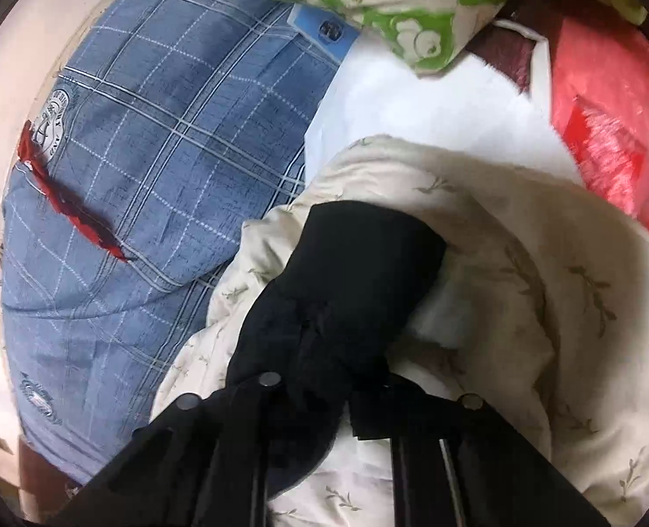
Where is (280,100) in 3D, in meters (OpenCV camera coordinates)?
(-0.043, -0.160, 0.227)

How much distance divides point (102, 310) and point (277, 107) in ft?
1.008

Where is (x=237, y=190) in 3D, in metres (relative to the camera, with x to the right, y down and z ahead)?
(-0.084, -0.070, 0.242)

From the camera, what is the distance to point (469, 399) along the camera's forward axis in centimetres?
6.9

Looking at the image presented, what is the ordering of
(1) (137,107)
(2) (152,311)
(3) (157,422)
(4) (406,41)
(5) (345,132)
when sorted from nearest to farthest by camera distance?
(3) (157,422), (4) (406,41), (5) (345,132), (1) (137,107), (2) (152,311)

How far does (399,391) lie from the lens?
0.079 metres

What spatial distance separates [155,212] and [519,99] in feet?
0.991

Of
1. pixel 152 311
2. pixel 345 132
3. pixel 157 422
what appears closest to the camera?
pixel 157 422

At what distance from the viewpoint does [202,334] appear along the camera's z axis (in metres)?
0.238

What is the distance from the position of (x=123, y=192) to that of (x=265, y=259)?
0.207 metres

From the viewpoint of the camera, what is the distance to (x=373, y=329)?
9.5cm

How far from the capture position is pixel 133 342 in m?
0.269

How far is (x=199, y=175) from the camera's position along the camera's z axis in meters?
0.231

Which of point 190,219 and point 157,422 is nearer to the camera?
point 157,422

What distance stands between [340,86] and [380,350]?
18.1 centimetres

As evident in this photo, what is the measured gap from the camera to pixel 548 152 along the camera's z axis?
0.233 feet

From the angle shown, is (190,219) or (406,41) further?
(190,219)

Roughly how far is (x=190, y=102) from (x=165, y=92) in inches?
1.40

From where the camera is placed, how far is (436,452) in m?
0.050

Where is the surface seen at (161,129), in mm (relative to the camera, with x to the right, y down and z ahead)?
(-171, -139, 217)

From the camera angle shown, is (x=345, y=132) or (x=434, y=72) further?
(x=345, y=132)

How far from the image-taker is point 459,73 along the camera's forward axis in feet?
0.317
